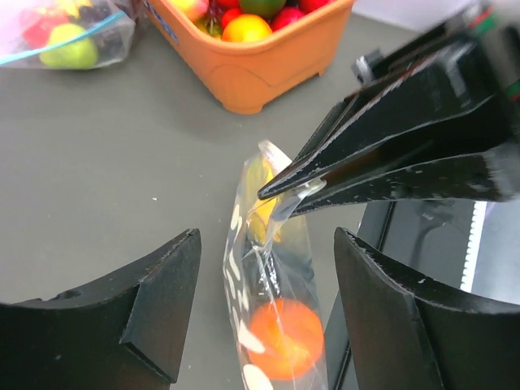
The correct sideways move for the gripper to line up with the orange bin @ (246, 75) is to the left.
The move from the orange ball @ (248, 28) to the orange bin @ (246, 75) in camera left/right, up/down and forward/back is 3 millimeters left, 53 millimeters down and 25 millimeters forward.
